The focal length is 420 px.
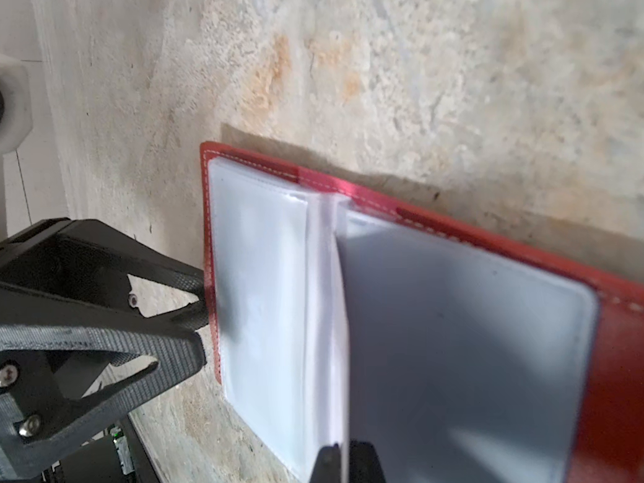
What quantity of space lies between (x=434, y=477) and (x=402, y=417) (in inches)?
0.56

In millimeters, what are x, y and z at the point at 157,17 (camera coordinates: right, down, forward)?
(-79, -102, 205)

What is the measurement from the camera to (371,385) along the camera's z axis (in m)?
0.11

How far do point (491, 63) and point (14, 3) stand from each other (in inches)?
28.37

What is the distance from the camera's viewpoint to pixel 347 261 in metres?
0.11

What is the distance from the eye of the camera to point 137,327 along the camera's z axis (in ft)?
0.50

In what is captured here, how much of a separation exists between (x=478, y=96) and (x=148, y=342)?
0.427 ft

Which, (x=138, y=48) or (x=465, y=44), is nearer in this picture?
(x=465, y=44)

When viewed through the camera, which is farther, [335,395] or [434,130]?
[335,395]

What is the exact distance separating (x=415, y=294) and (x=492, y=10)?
0.06 m

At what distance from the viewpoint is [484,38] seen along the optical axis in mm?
75

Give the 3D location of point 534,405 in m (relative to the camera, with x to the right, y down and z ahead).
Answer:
(0.040, 0.029, 0.076)

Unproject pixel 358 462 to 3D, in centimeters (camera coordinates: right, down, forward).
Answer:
(0.8, 4.3, 8.7)

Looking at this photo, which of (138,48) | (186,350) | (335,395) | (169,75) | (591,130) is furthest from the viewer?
(138,48)

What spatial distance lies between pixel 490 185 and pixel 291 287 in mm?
76

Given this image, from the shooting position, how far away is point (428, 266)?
0.09 m

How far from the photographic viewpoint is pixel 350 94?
0.11 meters

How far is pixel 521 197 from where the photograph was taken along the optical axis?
75mm

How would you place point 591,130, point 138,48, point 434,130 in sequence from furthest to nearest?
point 138,48
point 434,130
point 591,130

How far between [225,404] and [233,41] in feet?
0.55

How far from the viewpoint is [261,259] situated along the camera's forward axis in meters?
0.15

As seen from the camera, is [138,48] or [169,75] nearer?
[169,75]

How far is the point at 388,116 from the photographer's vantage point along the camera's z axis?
9.7 centimetres
